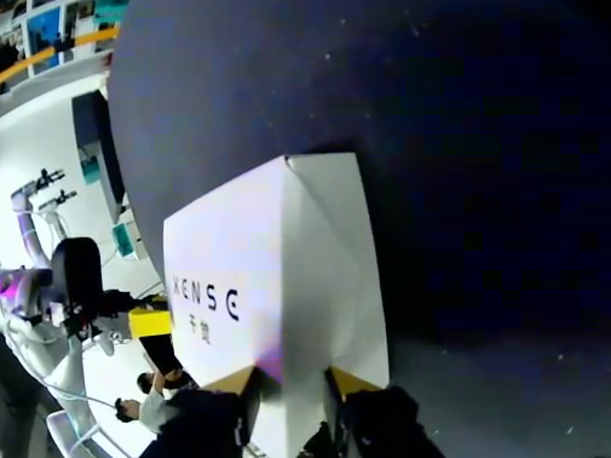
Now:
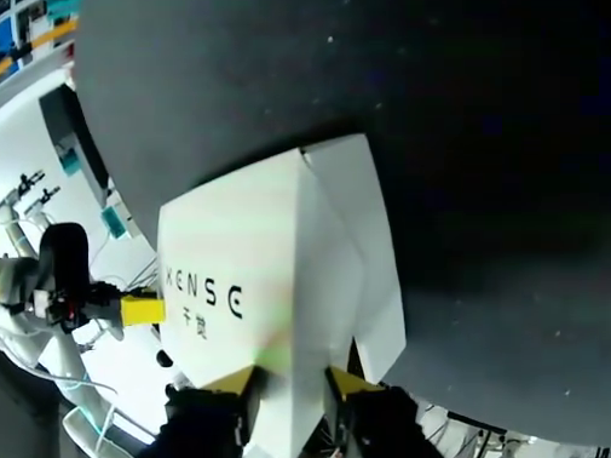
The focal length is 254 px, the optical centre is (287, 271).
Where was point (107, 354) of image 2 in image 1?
[95, 367]
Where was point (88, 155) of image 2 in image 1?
[109, 167]
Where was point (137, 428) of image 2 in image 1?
[112, 445]
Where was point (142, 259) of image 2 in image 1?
[146, 280]
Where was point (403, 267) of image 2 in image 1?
[391, 292]
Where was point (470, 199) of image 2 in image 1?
[461, 210]
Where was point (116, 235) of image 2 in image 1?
[124, 253]
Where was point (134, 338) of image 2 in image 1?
[125, 358]
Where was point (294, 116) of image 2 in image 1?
[292, 131]
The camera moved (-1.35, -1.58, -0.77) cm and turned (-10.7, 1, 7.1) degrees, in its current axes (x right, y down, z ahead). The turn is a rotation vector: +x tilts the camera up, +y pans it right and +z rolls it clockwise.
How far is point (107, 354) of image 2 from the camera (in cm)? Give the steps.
Same point in image 1: (95, 367)
Lens distortion: too large to triangulate
Depth ≈ 239.6 cm
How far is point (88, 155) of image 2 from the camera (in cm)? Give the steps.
Same point in image 1: (109, 167)
Lens distortion: too large to triangulate
Depth ≈ 83.0 cm
